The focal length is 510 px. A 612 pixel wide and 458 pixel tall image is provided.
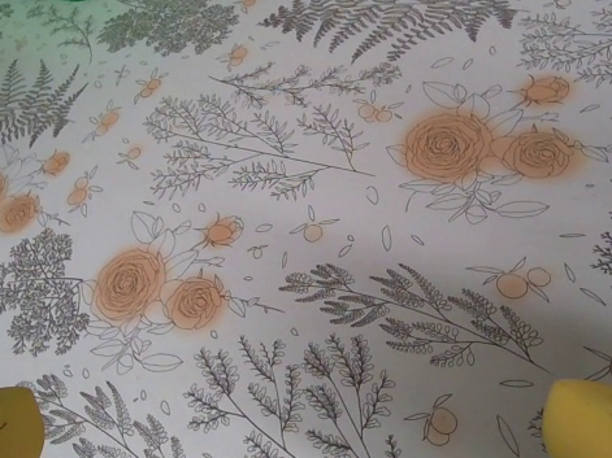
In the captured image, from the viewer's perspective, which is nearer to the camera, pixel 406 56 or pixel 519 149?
pixel 519 149

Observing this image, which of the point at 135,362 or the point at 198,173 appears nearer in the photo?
the point at 135,362

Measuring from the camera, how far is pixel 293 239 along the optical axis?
243 millimetres

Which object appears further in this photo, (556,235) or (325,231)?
(325,231)

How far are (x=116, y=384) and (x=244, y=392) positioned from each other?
63 mm

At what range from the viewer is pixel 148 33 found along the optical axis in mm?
364

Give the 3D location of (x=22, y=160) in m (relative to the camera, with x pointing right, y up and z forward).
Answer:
(-0.189, 0.046, 0.328)

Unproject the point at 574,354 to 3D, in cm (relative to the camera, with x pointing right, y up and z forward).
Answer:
(9.8, -4.6, 18.8)

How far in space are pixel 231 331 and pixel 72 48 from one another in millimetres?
284

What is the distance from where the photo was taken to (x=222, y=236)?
25.5cm

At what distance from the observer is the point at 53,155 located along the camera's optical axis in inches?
12.68

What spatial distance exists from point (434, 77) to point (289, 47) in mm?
96

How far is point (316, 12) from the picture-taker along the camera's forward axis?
326 mm

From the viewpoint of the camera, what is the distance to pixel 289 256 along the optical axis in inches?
9.42

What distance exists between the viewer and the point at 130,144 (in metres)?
0.31

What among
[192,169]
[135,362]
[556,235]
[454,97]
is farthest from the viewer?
[192,169]

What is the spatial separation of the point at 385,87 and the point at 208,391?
0.592ft

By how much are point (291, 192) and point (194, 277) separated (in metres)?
0.06

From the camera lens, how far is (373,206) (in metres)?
0.24

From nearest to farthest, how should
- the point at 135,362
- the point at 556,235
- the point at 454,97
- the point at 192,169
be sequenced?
the point at 556,235
the point at 135,362
the point at 454,97
the point at 192,169

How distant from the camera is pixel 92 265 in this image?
26.7cm

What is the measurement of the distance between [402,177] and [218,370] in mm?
123

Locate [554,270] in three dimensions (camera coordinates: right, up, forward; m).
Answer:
(0.099, -0.016, 0.205)
